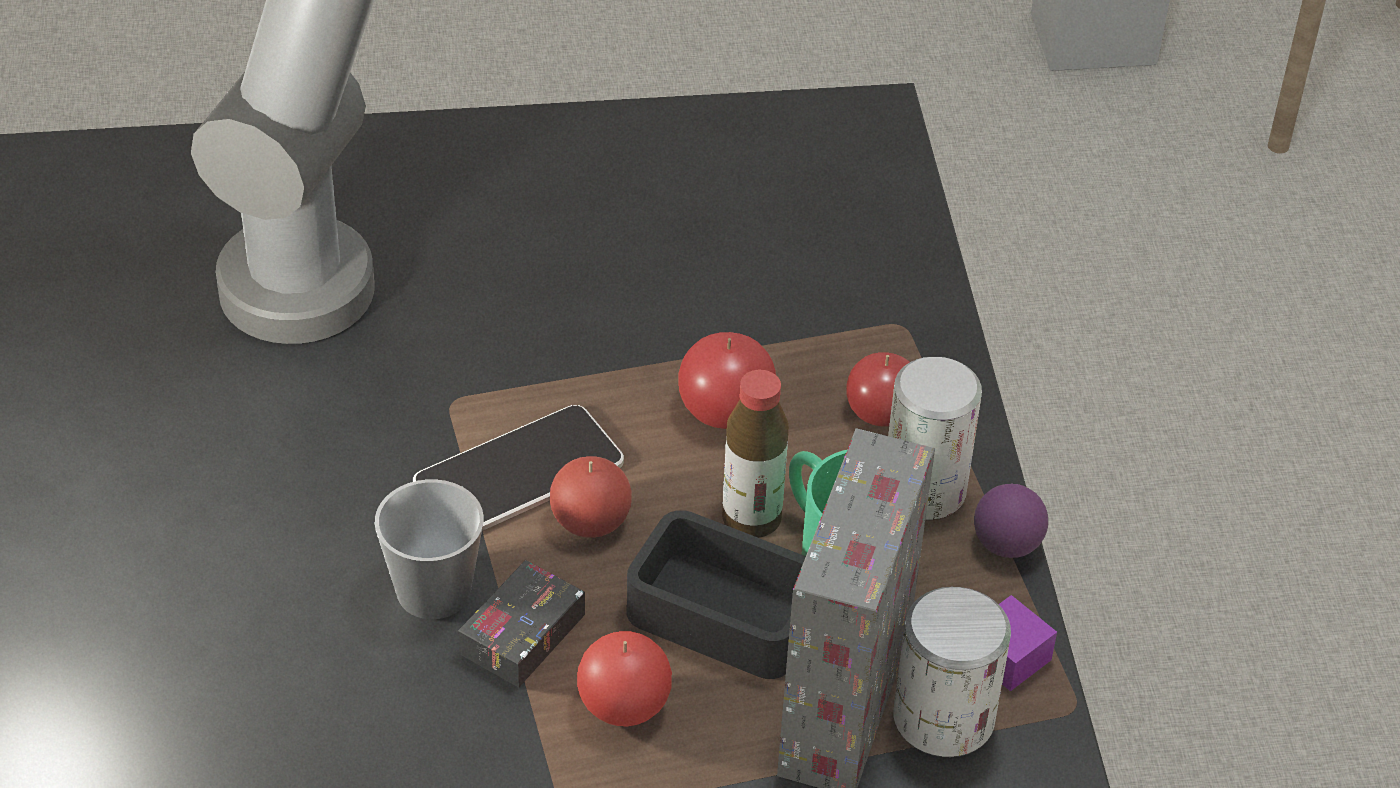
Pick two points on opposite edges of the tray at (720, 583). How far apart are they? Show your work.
Actual size: about 9.7 cm
Opposite edges: (695, 651), (741, 531)
Size in pixels = sqrt((741 - 695)^2 + (651 - 531)^2) = 129 px
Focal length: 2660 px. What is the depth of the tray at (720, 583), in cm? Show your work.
Depth = focal length * actual size / size in pixels = 2660 * 9.7 / 129 = 200.0 cm
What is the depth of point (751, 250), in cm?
227.8
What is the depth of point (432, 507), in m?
1.99
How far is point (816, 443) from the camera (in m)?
2.12
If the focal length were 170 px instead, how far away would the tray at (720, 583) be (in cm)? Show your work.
Depth = focal length * actual size / size in pixels = 170 * 9.7 / 129 = 12.8 cm
